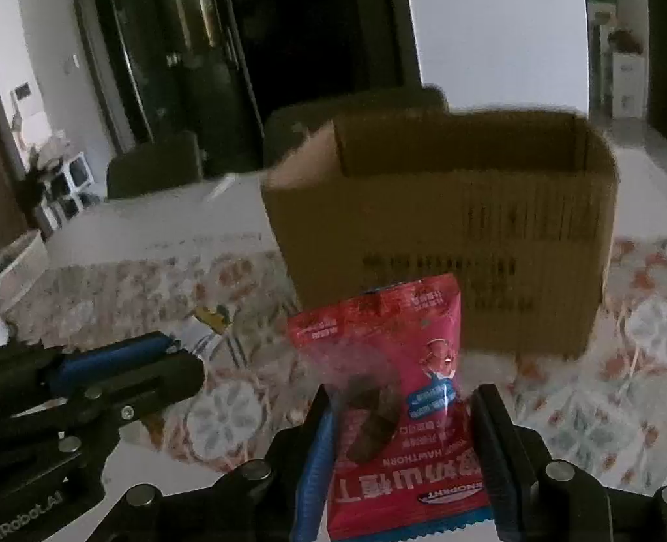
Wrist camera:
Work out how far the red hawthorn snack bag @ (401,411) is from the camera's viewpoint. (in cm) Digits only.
10.1
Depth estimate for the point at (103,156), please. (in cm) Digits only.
186.8
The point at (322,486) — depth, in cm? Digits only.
8.5
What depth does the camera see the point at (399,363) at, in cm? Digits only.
10.6
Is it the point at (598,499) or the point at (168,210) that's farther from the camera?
point at (168,210)
